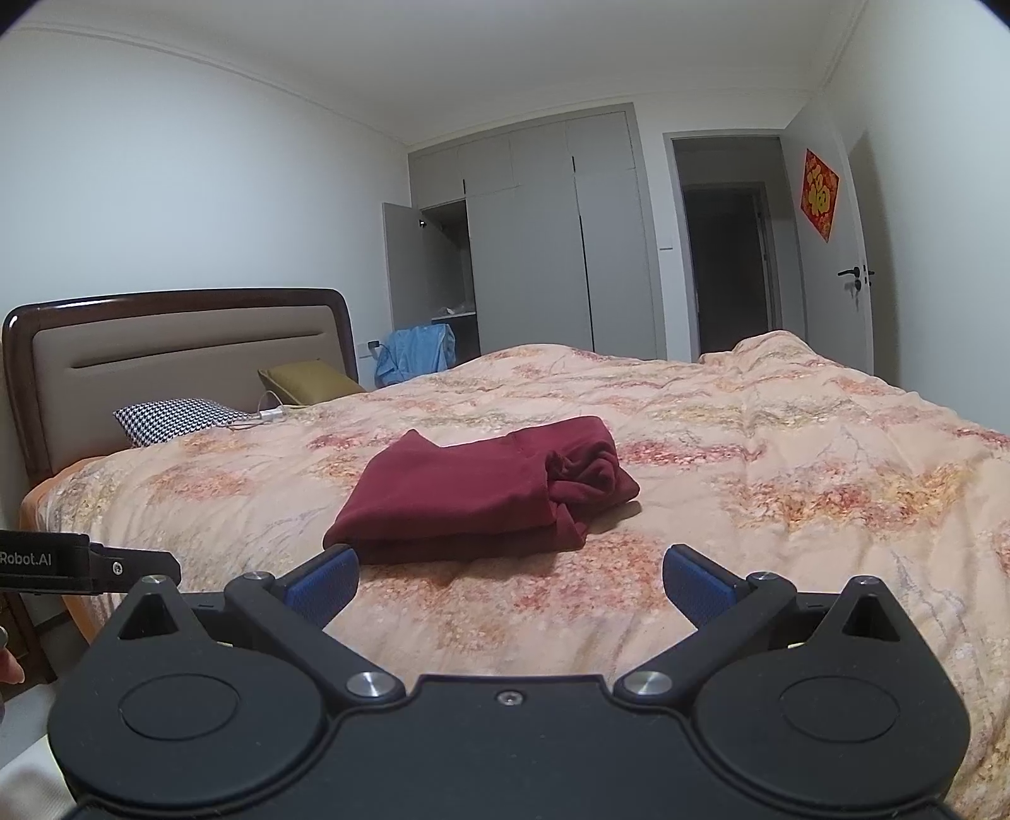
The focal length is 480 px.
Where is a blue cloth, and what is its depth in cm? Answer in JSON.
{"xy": [426, 348], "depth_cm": 302.9}
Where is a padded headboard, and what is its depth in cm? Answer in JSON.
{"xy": [120, 354], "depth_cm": 129.4}
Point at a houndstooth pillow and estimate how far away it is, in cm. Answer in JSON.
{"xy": [152, 422], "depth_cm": 118.5}
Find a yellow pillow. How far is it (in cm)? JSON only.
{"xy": [300, 383], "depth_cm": 192.8}
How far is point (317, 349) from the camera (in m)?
2.27
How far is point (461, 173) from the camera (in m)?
3.20
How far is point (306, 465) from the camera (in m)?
0.68
